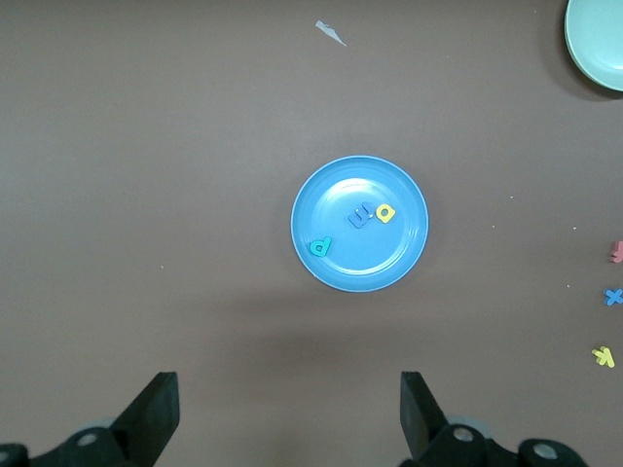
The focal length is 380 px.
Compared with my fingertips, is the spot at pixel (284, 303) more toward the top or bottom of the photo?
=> Top.
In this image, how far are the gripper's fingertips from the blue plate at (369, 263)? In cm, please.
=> 41.0 centimeters.
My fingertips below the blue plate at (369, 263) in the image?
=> Yes.
